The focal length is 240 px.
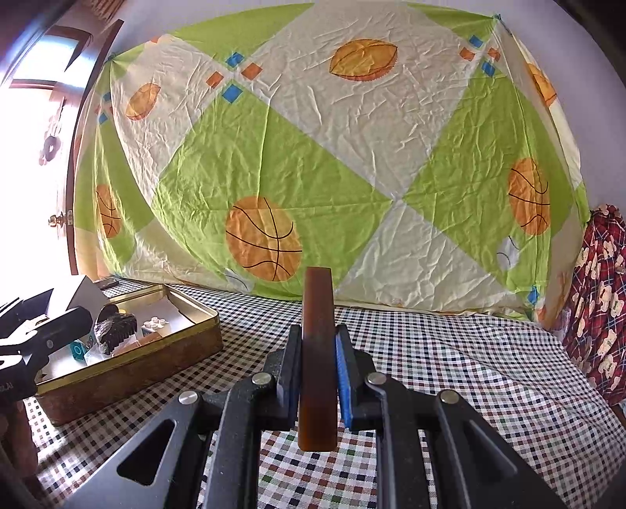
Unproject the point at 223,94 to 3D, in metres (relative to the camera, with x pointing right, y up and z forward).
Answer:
(-0.194, 0.368, 0.378)

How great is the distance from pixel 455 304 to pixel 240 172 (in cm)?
48.0

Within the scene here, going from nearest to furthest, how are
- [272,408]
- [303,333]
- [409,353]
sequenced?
[272,408] < [303,333] < [409,353]

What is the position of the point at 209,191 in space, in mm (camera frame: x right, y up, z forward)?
(-211, 157, 430)

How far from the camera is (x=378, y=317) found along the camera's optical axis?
0.421 metres

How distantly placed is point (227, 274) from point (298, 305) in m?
0.166

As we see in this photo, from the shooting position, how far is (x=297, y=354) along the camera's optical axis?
0.314ft

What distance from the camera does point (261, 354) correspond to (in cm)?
30.5

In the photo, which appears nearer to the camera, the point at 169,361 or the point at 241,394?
the point at 241,394

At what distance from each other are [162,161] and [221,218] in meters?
0.220

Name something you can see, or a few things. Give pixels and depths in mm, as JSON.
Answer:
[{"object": "thin brown bar", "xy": [317, 313], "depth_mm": 119}, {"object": "tin", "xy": [157, 360], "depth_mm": 215}, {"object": "dark clip", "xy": [114, 328], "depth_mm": 211}]

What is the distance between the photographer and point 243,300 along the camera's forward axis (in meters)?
0.485

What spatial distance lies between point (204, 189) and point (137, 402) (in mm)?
400

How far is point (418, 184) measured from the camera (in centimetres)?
37.2

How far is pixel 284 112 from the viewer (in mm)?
376

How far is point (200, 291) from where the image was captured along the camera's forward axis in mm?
508

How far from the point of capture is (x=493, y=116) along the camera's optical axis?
308 mm

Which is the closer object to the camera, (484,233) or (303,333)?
(303,333)
